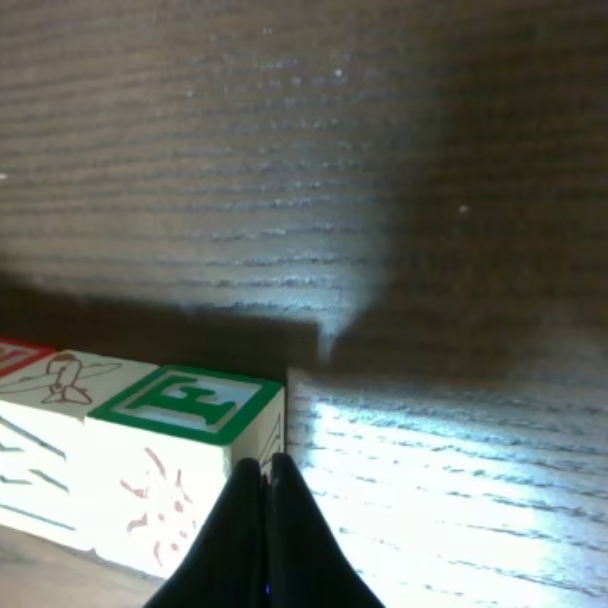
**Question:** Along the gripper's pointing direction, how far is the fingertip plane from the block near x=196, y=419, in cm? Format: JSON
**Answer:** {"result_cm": 1.0}

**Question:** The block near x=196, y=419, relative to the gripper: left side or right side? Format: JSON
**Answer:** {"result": "left"}

